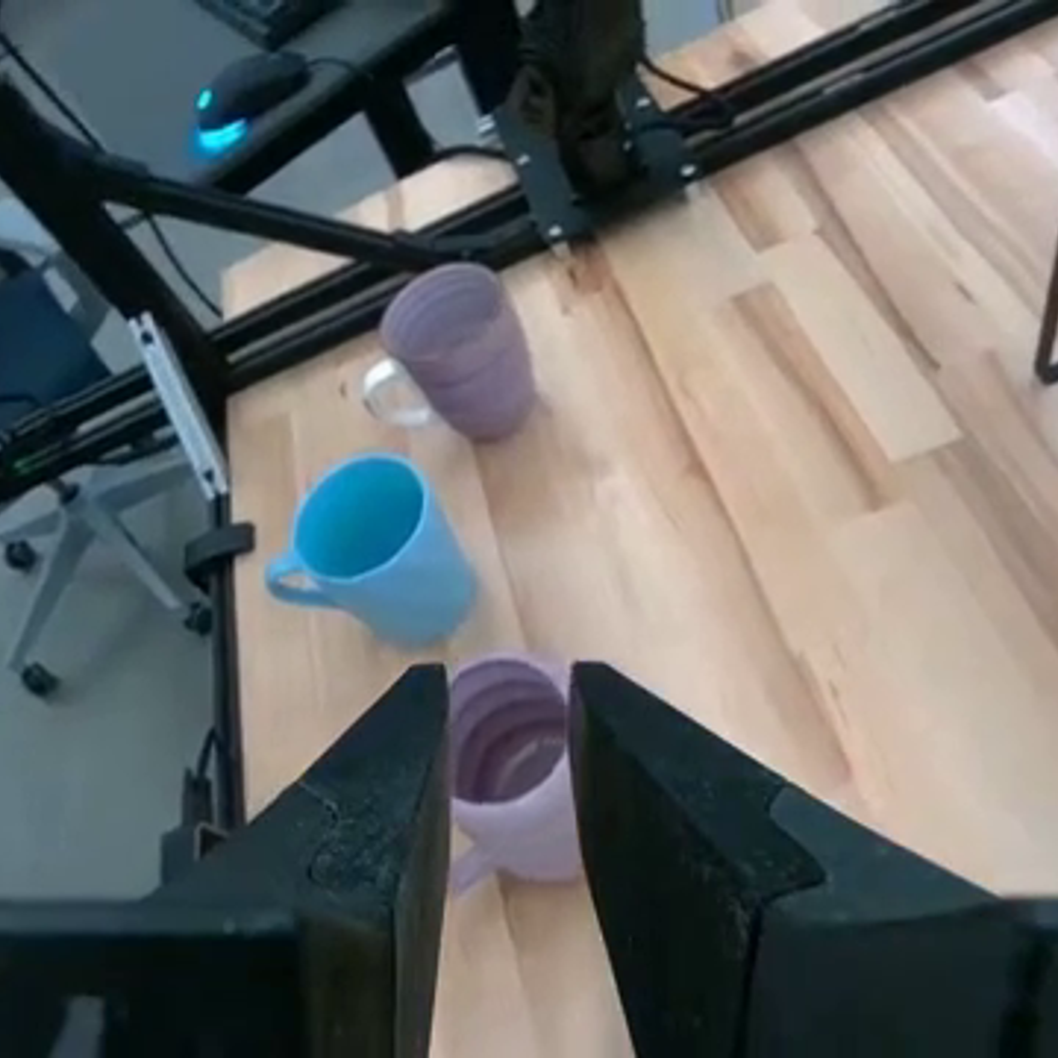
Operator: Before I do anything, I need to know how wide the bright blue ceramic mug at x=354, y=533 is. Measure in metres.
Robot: 0.115 metres
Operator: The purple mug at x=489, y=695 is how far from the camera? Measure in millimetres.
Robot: 469 millimetres
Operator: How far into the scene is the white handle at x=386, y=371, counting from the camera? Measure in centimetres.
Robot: 62.4 centimetres
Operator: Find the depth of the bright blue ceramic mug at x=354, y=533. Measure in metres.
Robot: 0.589 metres
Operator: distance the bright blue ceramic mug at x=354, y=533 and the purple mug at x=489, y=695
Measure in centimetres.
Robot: 16.3 centimetres
